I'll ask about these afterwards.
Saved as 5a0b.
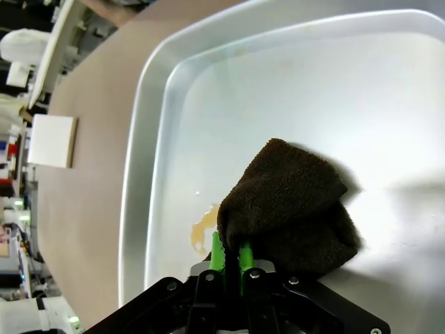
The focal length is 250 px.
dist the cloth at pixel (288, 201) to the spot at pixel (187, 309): 2.7 inches
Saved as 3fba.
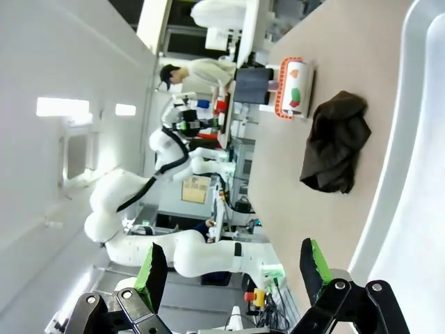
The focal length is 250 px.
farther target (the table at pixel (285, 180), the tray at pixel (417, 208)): The table
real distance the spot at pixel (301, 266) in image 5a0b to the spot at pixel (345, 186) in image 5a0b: 1.9 inches
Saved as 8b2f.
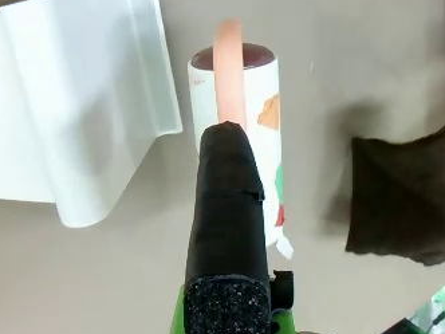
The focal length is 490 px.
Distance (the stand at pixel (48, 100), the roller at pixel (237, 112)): 3.2 inches
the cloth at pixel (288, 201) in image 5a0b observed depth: 4.7 inches
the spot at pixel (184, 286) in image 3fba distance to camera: 145.1 inches
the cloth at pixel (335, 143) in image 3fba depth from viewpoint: 12.8 inches
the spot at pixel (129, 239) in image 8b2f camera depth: 13.4 inches
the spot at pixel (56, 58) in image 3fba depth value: 74.4 inches
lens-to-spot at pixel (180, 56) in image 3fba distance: 207.7 inches
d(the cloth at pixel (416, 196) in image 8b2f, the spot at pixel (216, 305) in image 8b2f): 11.3 inches
